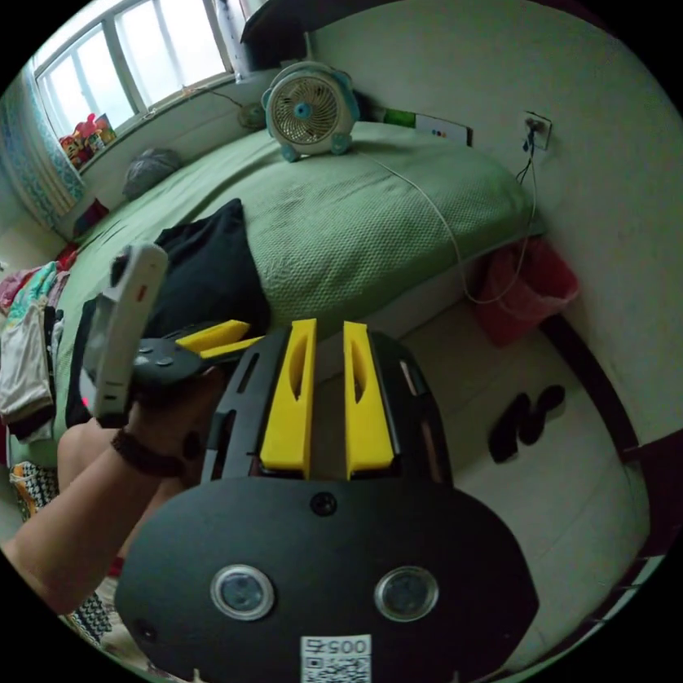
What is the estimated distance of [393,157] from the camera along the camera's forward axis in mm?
478

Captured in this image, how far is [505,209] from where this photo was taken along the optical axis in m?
0.393

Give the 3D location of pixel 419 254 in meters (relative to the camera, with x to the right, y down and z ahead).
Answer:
(0.136, -0.148, 0.367)

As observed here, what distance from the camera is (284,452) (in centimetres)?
6.2

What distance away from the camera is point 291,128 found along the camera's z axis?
0.495 m

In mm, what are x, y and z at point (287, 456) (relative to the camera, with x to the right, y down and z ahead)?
(-15, 33, 61)

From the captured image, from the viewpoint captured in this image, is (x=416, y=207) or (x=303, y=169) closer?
(x=416, y=207)

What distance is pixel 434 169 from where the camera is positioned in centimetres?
43.3

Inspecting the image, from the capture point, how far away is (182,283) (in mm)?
355

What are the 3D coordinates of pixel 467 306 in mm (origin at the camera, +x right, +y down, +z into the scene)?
(517, -137, 855)

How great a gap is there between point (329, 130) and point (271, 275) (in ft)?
1.713

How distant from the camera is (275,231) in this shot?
1.265 ft

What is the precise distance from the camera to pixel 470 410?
2.241 feet

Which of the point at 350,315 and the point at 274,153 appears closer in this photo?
the point at 350,315

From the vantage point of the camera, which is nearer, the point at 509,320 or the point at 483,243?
the point at 483,243

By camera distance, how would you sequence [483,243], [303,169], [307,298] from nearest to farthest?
1. [307,298]
2. [483,243]
3. [303,169]

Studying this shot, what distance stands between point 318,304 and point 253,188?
41.1cm

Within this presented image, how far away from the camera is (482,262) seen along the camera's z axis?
1.961 ft

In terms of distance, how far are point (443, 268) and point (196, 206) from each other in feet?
2.094

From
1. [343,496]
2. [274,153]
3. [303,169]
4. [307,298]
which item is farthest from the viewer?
[274,153]

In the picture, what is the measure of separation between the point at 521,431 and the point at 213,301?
0.938m

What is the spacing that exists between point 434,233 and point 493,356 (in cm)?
60.8

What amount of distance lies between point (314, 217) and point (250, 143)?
984 mm
